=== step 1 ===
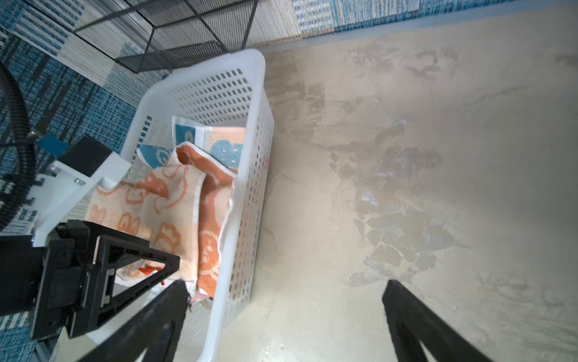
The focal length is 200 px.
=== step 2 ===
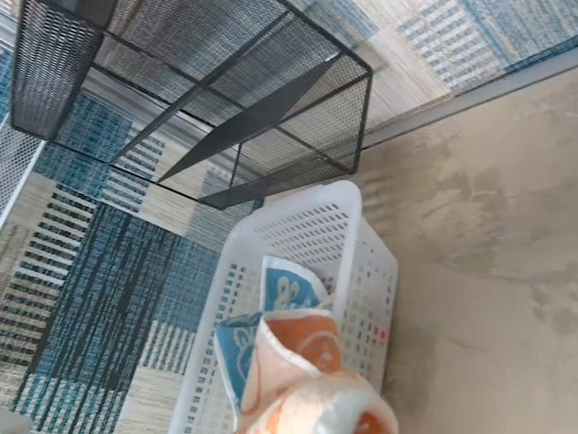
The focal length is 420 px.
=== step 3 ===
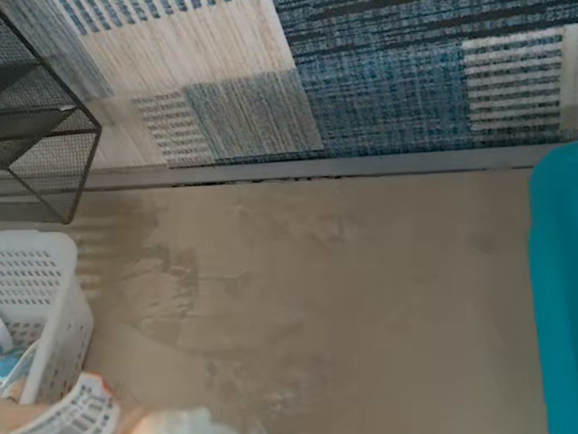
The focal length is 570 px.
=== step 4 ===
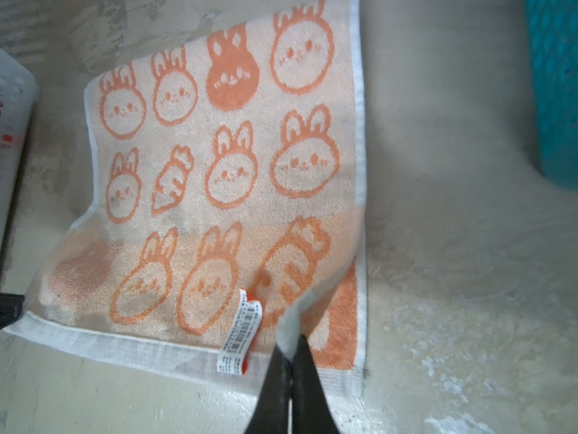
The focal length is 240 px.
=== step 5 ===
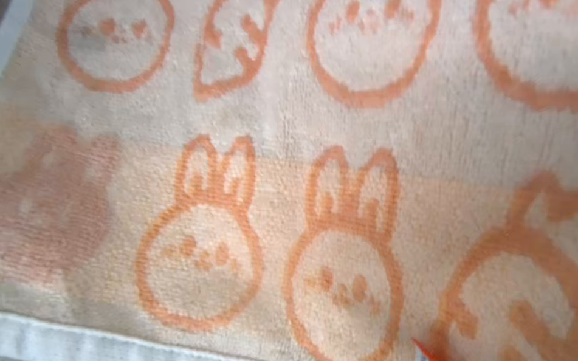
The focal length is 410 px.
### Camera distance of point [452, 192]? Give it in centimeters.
About 10.6 centimeters

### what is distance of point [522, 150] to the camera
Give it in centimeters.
About 9.4 centimeters

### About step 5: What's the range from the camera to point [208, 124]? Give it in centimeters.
About 16.8 centimeters

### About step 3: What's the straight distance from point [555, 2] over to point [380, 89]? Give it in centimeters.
About 14.9 centimeters

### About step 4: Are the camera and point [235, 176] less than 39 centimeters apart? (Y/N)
Y

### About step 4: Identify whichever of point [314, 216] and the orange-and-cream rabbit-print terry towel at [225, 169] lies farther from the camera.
The orange-and-cream rabbit-print terry towel at [225, 169]

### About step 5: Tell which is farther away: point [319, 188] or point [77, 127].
Point [77, 127]

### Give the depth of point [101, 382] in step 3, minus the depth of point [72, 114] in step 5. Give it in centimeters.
-9.4 centimeters

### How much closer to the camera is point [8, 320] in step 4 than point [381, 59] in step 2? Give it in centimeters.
31.4 centimeters

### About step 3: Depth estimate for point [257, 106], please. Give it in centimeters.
About 60.7 centimeters

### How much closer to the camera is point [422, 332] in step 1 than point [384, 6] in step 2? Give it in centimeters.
35.6 centimeters

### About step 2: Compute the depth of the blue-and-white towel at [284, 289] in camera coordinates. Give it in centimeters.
About 55.6 centimeters

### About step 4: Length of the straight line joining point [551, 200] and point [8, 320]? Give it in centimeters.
About 34.9 centimeters

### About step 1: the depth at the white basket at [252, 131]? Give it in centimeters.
About 23.2 centimeters

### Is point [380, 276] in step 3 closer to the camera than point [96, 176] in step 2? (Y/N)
Y

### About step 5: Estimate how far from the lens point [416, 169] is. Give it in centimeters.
About 11.3 centimeters

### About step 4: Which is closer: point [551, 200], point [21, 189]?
Point [551, 200]

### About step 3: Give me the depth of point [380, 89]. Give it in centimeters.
About 56.7 centimeters

